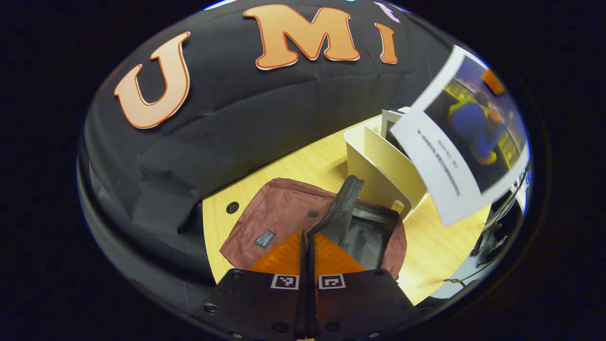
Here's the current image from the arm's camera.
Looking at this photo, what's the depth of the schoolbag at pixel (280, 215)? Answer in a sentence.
It's roughly 34.7 cm from the lens.

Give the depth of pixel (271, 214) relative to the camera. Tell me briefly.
Close to 34.8 cm.

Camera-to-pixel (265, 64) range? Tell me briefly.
About 29.6 cm from the camera.

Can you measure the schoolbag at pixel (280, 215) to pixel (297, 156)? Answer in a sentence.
It comes to 32.8 cm.

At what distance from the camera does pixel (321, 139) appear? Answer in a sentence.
The camera is 66.1 cm from pixel (321, 139).

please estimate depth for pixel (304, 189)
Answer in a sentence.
I'd say 37.2 cm.

